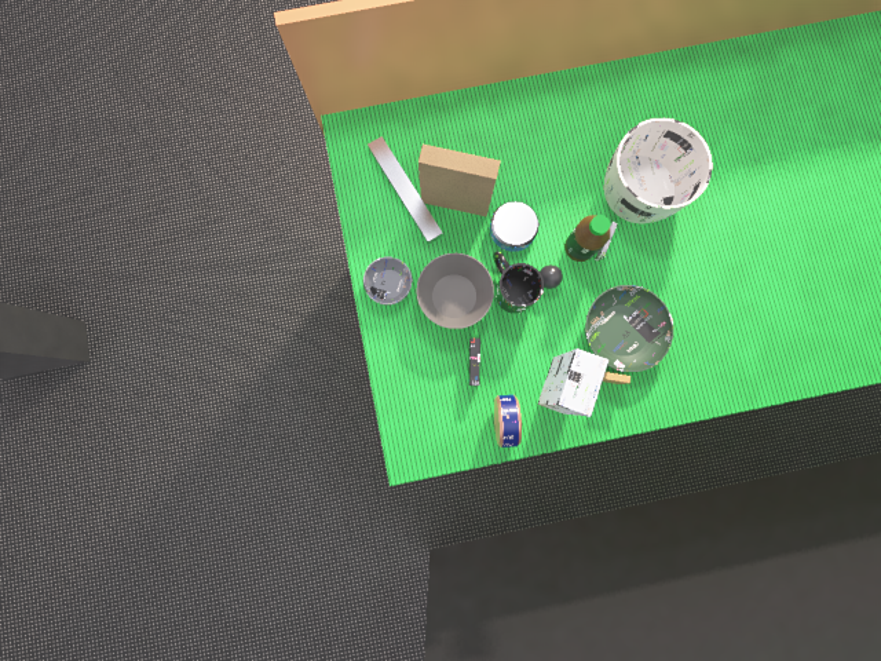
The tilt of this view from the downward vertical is 8 deg.
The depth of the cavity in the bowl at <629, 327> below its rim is 3.1 centimeters.
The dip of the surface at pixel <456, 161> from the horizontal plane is 1 deg.
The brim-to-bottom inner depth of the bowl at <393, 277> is 2.9 centimeters.
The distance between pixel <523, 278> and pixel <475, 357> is 17.2 centimeters.
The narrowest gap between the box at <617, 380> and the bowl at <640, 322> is 0.8 centimeters.
